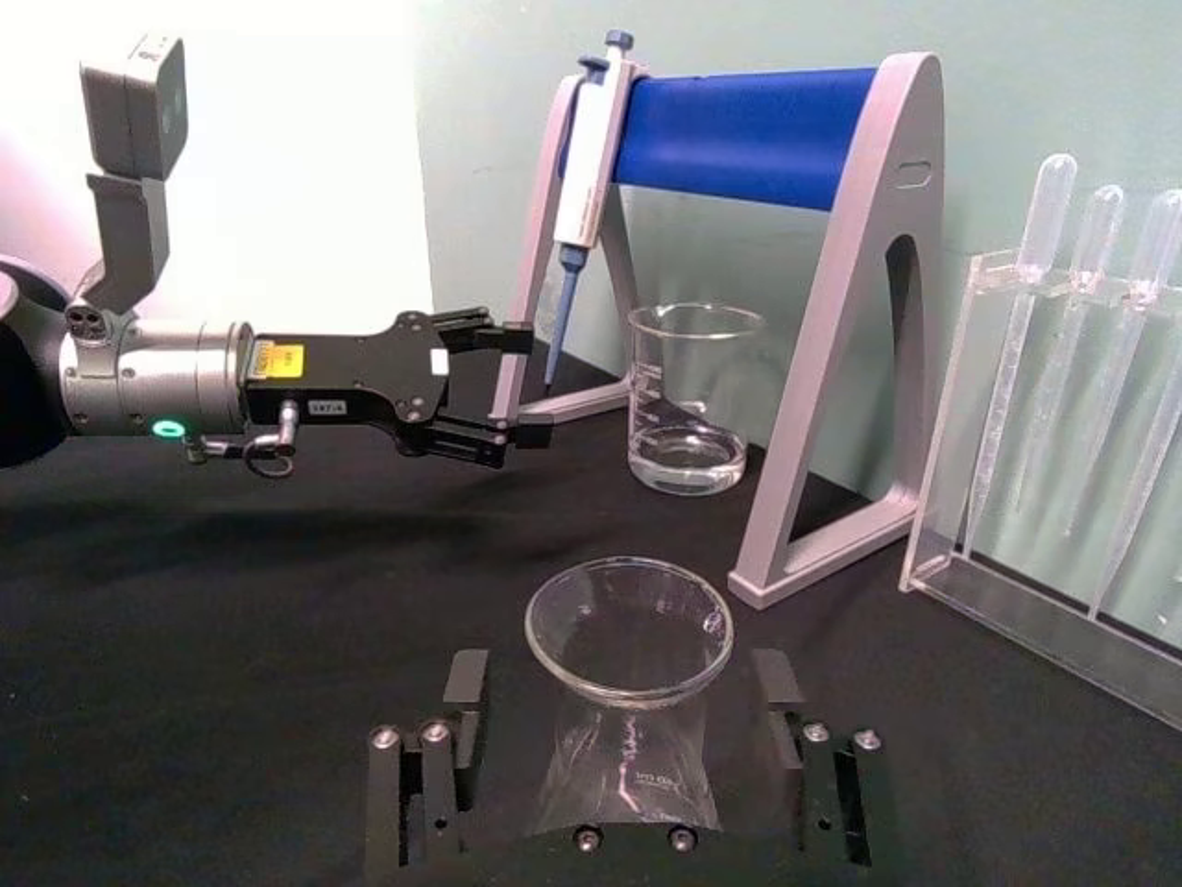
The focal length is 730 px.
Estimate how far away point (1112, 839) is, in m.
0.27
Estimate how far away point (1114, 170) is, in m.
0.35
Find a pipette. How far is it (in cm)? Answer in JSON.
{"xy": [1057, 174], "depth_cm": 31.3}
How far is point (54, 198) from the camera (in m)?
0.86
